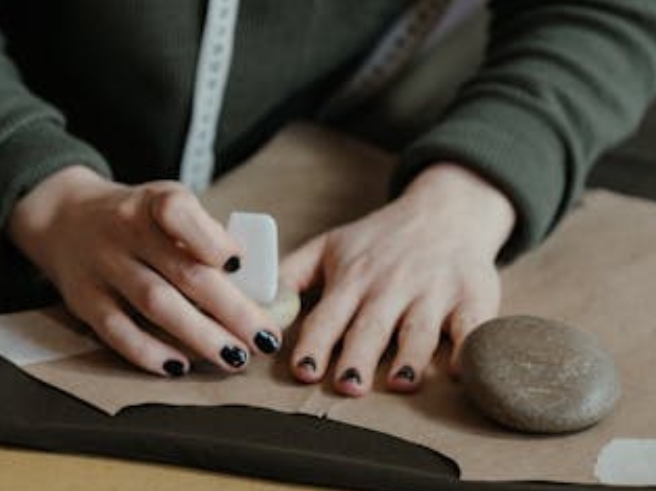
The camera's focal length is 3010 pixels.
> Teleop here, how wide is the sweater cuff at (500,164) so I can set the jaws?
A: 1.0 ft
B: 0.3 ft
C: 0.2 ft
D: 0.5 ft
B
